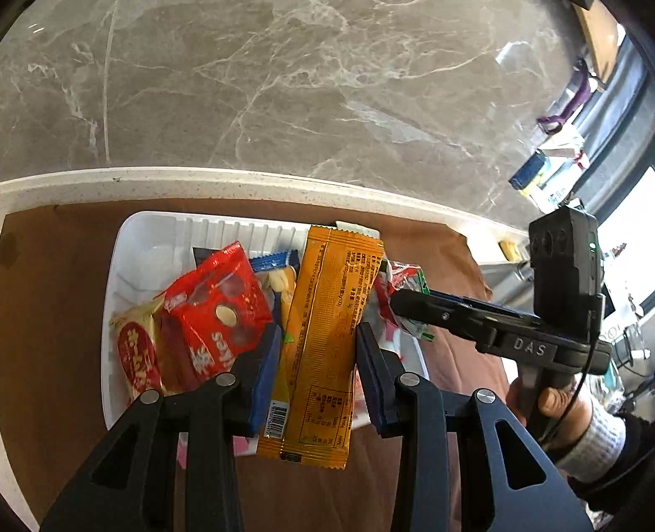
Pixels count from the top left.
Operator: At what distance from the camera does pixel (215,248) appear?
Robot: It's roughly 0.235 metres from the lens.
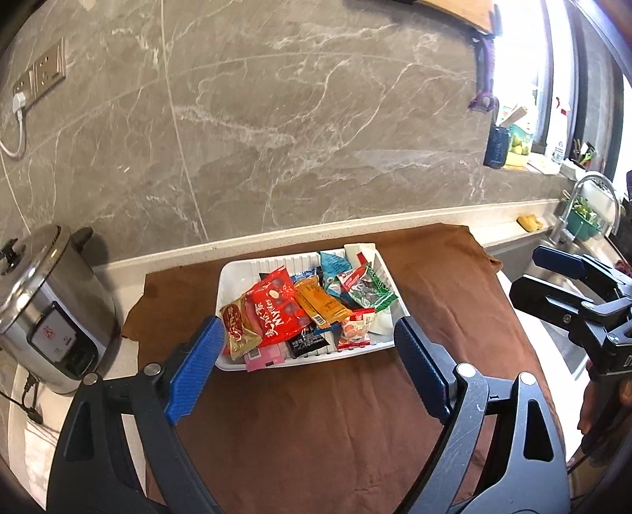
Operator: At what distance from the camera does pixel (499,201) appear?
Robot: It's roughly 0.530 metres from the lens.
